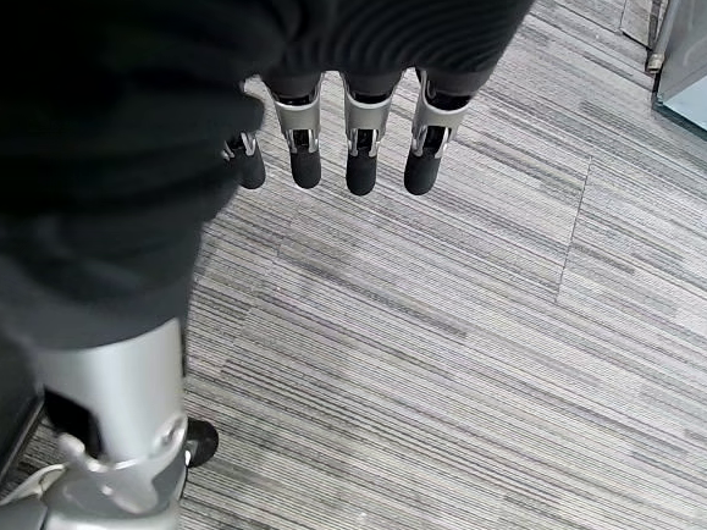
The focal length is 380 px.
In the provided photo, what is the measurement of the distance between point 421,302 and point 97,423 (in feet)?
1.848

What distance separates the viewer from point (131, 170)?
2.06 inches

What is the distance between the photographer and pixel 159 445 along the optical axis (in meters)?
0.110

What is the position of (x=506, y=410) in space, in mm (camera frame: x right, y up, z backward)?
(234, -226, -605)

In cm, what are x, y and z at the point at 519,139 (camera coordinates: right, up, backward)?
(30.9, 23.4, -75.0)

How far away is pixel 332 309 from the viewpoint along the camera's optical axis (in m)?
0.589

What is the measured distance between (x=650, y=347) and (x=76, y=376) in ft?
2.778

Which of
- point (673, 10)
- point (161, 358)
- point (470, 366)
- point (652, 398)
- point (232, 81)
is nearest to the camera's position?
point (232, 81)

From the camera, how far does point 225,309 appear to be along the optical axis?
1.824 ft

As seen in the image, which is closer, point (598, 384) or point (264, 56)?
point (264, 56)

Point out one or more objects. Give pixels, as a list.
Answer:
- grey striped carpet [473,368]

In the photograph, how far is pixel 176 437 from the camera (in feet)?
0.406

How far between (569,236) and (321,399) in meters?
0.524

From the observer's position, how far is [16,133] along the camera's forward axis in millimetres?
44

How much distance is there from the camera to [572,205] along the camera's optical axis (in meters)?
0.736

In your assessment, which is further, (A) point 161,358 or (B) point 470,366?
(B) point 470,366

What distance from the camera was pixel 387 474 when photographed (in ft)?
1.785

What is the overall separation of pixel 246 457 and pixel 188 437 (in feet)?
0.282
